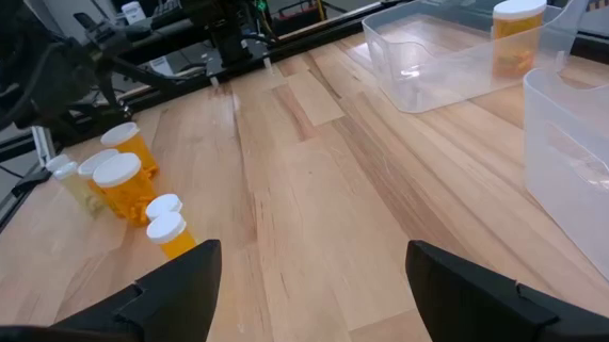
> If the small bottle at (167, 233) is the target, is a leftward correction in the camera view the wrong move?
No
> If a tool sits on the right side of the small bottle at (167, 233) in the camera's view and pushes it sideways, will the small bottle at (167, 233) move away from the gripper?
Yes
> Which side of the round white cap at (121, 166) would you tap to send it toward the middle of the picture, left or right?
Left
